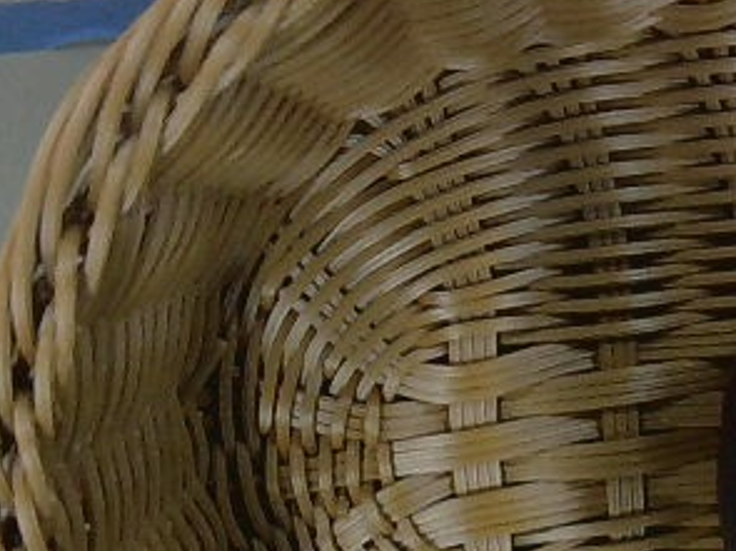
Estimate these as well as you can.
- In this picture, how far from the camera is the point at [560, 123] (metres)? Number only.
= 0.253
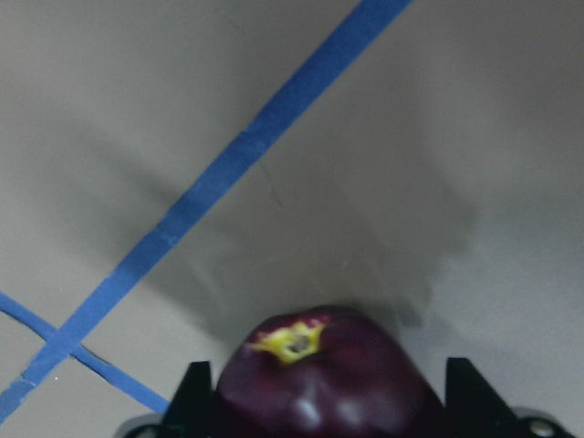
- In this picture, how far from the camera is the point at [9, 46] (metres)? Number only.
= 0.124
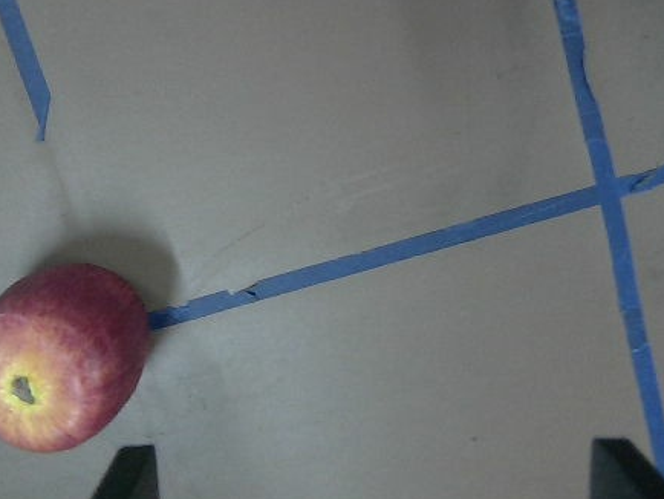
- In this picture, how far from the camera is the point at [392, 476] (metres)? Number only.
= 0.381
